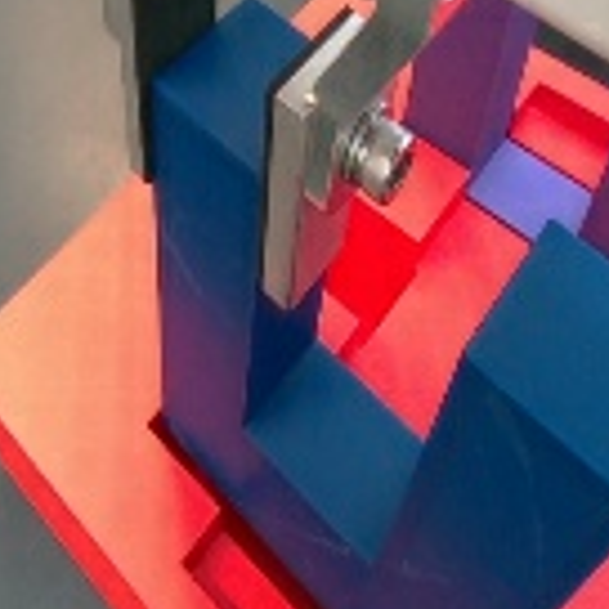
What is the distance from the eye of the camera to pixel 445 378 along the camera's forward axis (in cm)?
23.8

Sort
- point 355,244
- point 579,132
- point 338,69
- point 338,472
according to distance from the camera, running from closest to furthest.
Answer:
point 338,69 < point 338,472 < point 355,244 < point 579,132

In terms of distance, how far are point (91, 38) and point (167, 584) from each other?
272 millimetres

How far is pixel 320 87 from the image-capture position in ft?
0.38

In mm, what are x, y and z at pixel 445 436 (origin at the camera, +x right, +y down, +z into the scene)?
(25, 18, 129)

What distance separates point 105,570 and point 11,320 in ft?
0.24

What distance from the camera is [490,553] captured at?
13.6cm

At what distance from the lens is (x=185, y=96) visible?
140 mm

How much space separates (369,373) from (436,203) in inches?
2.23

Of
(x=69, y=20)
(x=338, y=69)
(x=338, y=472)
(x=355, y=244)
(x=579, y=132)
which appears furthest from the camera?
(x=69, y=20)

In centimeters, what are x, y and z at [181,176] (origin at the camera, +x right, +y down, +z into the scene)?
(-2.7, -2.1, 14.9)

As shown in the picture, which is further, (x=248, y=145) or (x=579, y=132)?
(x=579, y=132)

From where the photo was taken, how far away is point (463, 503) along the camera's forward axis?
13.5 cm

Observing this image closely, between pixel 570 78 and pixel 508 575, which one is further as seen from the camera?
pixel 570 78

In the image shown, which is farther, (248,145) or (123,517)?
(123,517)

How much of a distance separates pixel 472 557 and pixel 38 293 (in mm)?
159

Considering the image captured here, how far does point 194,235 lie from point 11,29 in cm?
28.9

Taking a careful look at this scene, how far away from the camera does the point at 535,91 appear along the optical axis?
0.30 metres

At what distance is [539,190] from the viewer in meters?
0.28

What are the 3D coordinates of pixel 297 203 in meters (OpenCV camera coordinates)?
(-0.002, -0.013, 0.125)

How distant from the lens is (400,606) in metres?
0.17

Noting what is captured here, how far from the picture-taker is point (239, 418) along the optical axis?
0.18m
